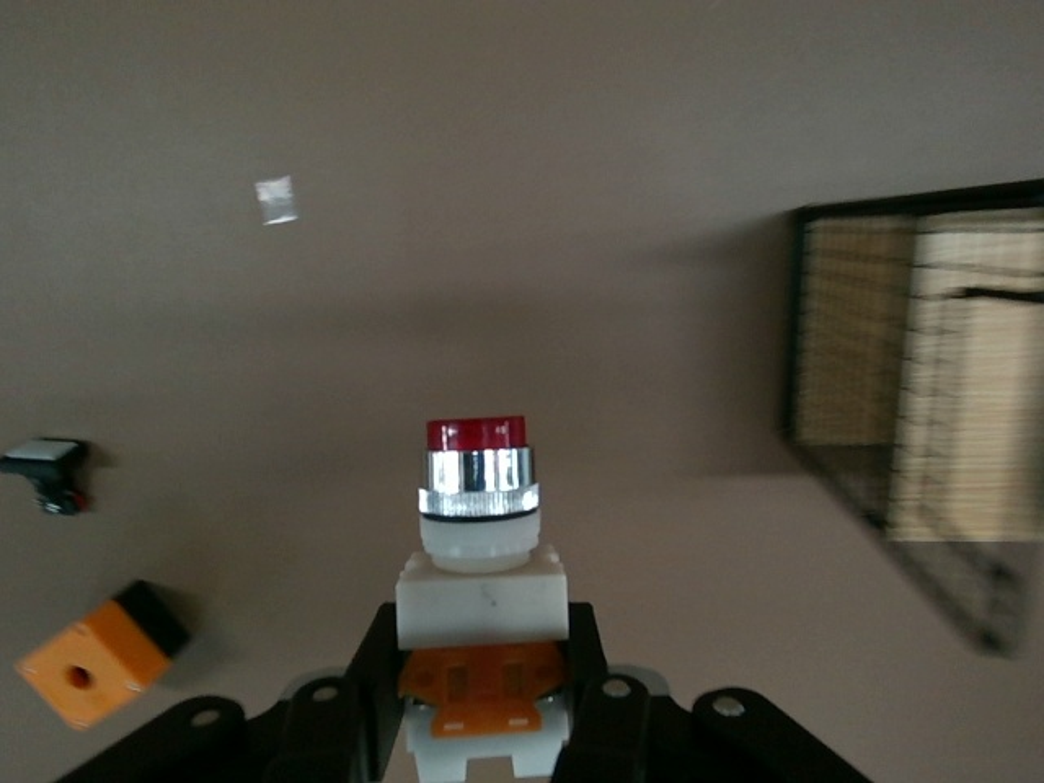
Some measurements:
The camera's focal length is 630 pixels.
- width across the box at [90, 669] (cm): 7.3
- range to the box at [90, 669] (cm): 48.4
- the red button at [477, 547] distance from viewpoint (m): 0.145
